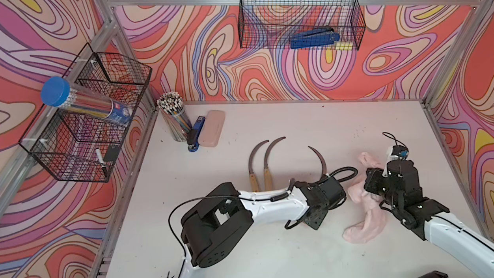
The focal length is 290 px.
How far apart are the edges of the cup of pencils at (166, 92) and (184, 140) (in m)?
0.195
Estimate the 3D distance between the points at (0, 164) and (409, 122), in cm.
123.6
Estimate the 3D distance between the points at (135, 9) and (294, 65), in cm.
58.6
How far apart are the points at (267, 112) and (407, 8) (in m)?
0.622
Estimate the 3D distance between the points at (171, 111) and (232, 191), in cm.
55.9
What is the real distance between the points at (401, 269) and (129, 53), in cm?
113.7
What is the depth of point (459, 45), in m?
1.035
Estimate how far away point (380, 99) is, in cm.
126.8
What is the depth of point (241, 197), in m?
0.523
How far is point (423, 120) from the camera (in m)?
1.174
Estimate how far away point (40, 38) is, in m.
0.681
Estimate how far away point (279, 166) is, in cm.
102.0
